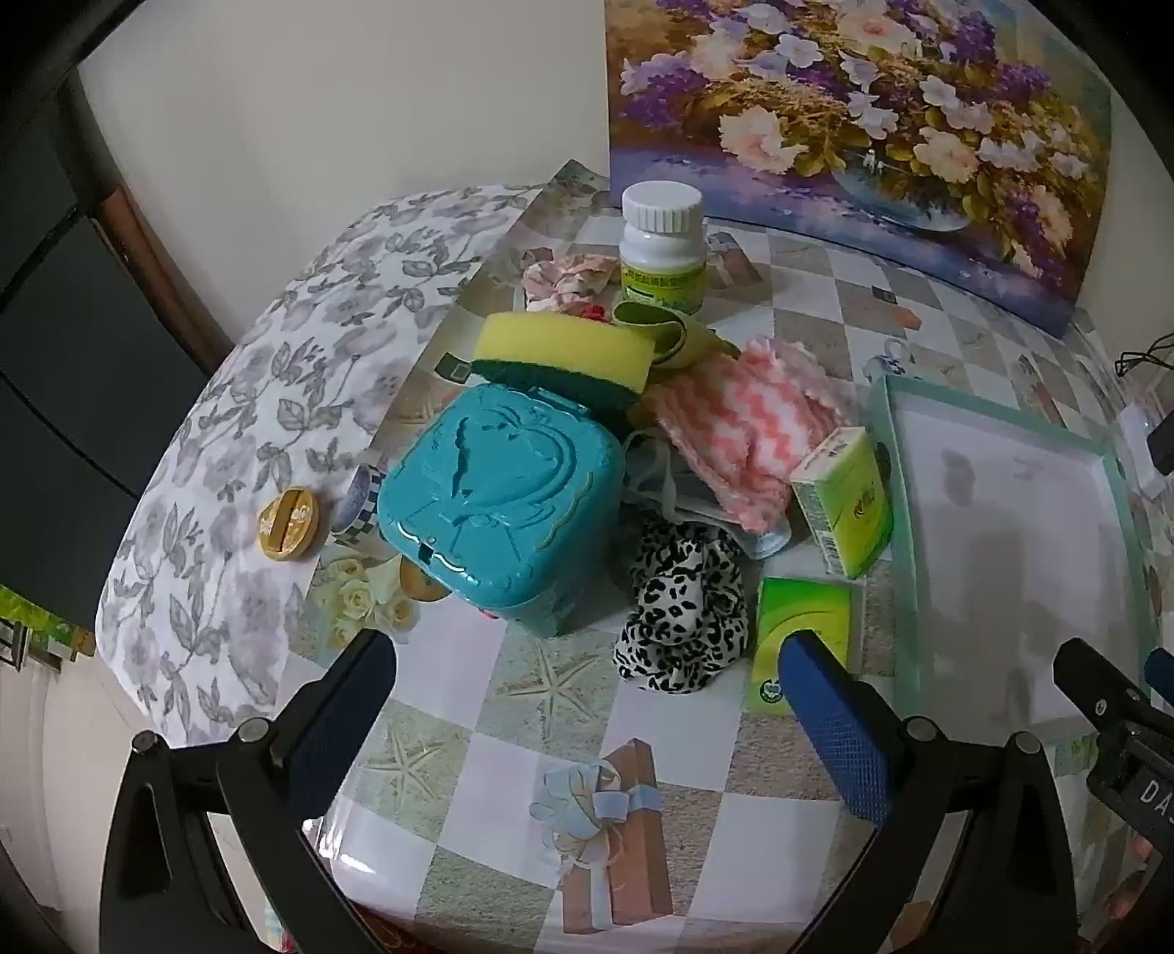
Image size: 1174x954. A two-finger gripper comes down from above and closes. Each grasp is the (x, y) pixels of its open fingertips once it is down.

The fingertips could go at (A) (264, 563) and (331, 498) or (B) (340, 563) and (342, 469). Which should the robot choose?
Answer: A

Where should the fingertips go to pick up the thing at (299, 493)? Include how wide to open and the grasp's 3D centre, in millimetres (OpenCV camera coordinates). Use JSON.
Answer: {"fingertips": [[268, 575], [324, 484]], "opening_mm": 73, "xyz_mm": [-190, 17, 251]}

